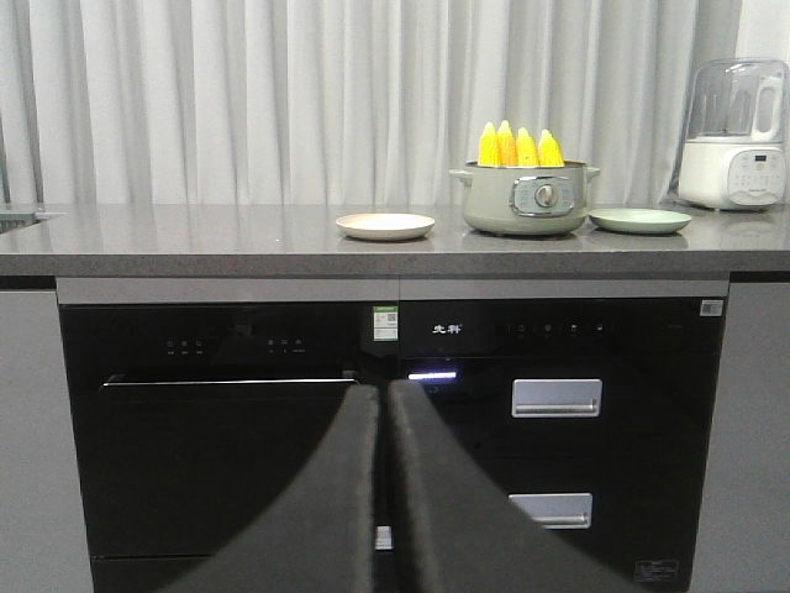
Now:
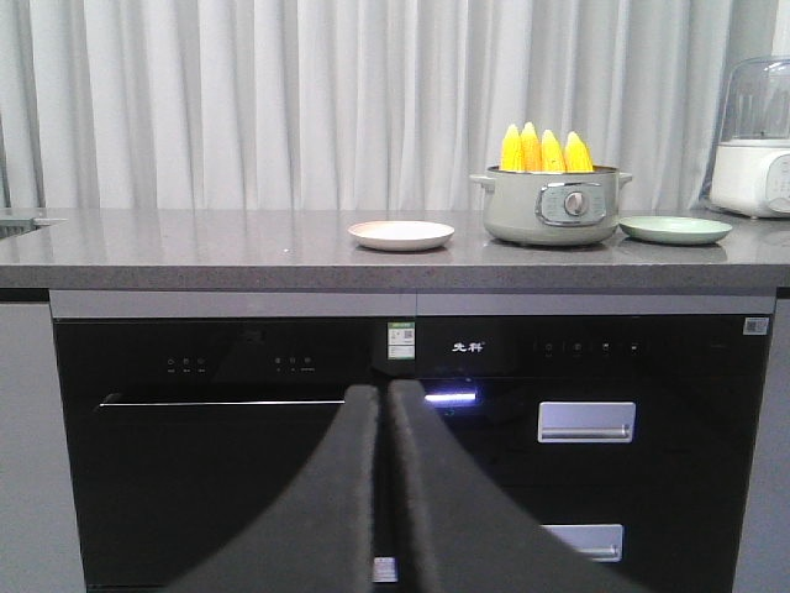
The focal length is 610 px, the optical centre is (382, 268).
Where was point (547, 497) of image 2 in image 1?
[521, 468]
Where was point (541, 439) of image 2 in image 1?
[515, 414]
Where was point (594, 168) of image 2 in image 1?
[564, 163]
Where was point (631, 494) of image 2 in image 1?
[599, 465]
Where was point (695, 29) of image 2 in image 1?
[663, 32]
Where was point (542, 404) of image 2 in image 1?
[516, 382]
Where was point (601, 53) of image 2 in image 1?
[575, 55]
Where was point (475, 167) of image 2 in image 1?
[456, 163]
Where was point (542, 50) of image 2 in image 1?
[519, 52]
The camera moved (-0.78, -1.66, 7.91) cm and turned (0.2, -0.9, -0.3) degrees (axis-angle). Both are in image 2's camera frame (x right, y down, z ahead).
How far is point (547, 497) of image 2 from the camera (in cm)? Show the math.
Same point in image 1: (521, 468)
Lens distortion: small
Corrected for the turn = (521, 468) rotated by (-0.2, 0.9, 0.3) degrees = (530, 472)
Parallax in y = 472 - 497 = -25 px
Pixels from centre = 472 - 268 = 204 px
Depth = (focal length * move down - pixels from centre * move ahead) / parallax = (610 * (-1.66) - 204 * 7.91) / (-25) = (-1012.6 - 1613.64) / (-25) = -2626.24 / (-25) = 105.0 cm
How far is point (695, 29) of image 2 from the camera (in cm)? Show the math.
Same point in image 1: (663, 32)
Lens distortion: small
Corrected for the turn = (663, 32) rotated by (-0.2, 0.9, 0.3) degrees = (676, 34)
Parallax in x = 676 - 695 = -19 px
Pixels from centre = 676 - 382 = 294 px
Depth = (focal length * move right - pixels from centre * move ahead) / parallax = (610 * (-0.78) - 294 * 7.91) / (-19) = (-475.8 - 2325.54) / (-19) = -2801.34 / (-19) = 147.4 cm
